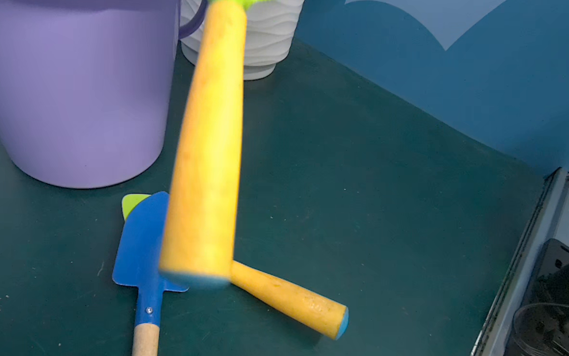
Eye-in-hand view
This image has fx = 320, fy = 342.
> How far is the surface at (453, 153) from the surface at (401, 304)? No need to be exact.
roughly 29 centimetres
> Tell me the distance from the viewpoint to the surface at (443, 129). No need to be exact.
roughly 56 centimetres
> How far is it from the surface at (326, 144) over to the surface at (533, 184)? No need to be exact.
roughly 31 centimetres
> How far is the surface at (533, 184) beyond the surface at (481, 203) as seen from the camera? No need to be exact.
roughly 7 centimetres
> The surface at (401, 304) is how far from the camera? No need to be exact.
roughly 30 centimetres
> What is the depth value of the surface at (326, 144)? No need to be exact.
roughly 44 centimetres
